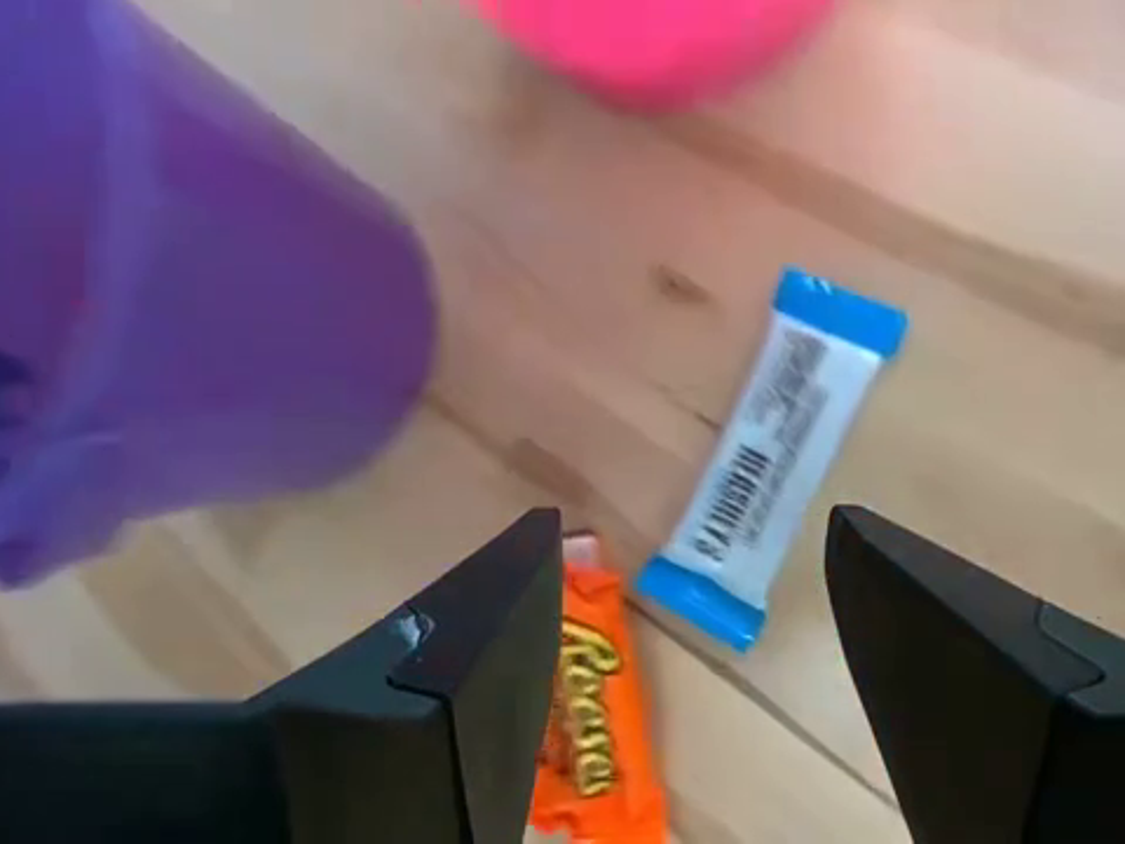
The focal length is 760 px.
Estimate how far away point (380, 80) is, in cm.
26.8
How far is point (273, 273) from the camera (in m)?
0.17
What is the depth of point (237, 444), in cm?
18.2
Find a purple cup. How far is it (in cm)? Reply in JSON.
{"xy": [108, 305], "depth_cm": 13.4}
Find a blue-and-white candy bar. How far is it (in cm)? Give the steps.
Position in the image: (776, 458)
Endpoints: (689, 621), (850, 291)
Size in pixels = √((850 − 689)² + (621 − 291)²) = 367 px
True size ≈ 9.6 cm
Depth = focal length × true size / size in pixels = 760 × 9.6 / 367 = 19.9 cm
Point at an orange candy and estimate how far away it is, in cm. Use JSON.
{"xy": [589, 727], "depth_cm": 19.5}
